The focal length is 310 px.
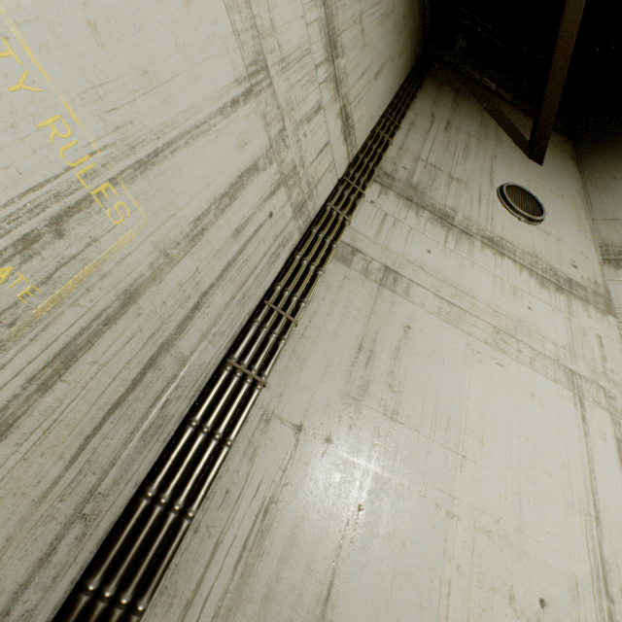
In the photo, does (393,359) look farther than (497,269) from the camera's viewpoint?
No

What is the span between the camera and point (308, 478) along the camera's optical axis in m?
2.01

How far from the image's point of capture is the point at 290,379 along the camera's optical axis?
7.55 feet

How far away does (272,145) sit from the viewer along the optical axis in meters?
2.42

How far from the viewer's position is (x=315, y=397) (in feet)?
7.54

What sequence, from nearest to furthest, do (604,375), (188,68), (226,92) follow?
1. (188,68)
2. (226,92)
3. (604,375)

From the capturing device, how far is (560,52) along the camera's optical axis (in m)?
4.78

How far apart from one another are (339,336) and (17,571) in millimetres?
2141

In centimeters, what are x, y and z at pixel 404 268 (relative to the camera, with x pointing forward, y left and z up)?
(330, -99, 45)

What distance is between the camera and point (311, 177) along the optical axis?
3.04 meters

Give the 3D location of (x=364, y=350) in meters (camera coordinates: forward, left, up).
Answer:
(2.63, -0.46, -0.33)

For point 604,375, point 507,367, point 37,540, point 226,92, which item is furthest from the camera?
point 604,375

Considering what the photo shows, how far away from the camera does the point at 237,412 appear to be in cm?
204

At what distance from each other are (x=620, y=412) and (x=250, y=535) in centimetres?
386

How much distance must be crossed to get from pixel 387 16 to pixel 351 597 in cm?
662

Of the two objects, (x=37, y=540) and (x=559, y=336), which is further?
(x=559, y=336)

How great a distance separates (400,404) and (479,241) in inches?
105

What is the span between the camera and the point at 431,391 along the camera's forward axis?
2637 mm

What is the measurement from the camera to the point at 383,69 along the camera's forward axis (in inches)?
184

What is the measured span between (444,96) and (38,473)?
7898 millimetres

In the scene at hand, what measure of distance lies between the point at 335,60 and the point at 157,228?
2898 millimetres

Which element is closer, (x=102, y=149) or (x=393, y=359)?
(x=102, y=149)

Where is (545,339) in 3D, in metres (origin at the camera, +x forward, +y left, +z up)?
(3.44, -2.60, -0.32)
